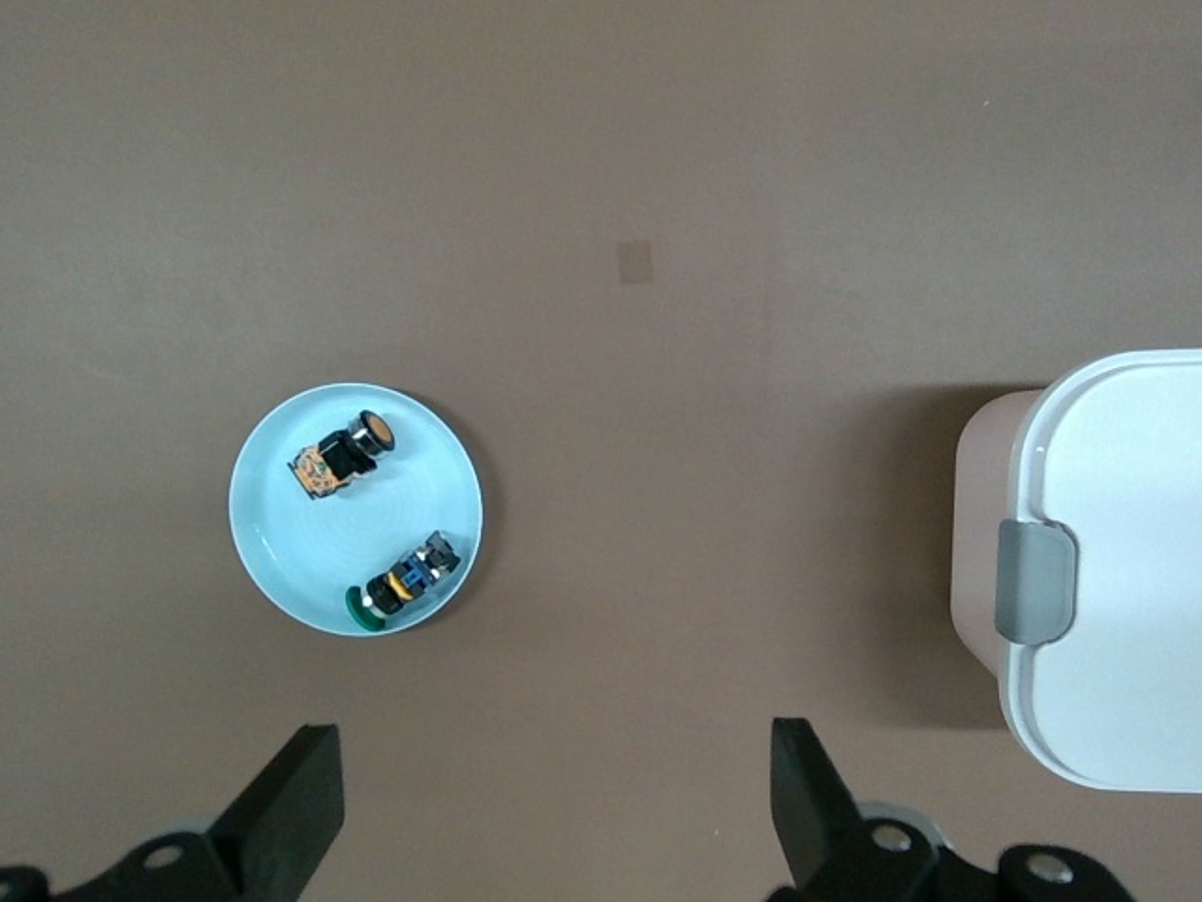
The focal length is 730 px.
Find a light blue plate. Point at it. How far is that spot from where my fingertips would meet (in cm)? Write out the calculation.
Where the fingertips would meet: pixel (561, 734), depth ≈ 16.4 cm
Light blue plate: pixel (307, 545), depth ≈ 54.2 cm
Ahead = object depth - fingertip depth = 54.2 - 16.4 = 37.8 cm
Right of the fingertips ≈ -21.4 cm
Down from the fingertips ≈ 0.3 cm
Total distance = √(ahead² + right² + down²) = √(37.8² + (-21.4)² + 0.3²) = 43.4 cm
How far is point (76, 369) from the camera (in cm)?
53.6
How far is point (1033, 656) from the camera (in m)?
0.377
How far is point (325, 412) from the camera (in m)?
0.530
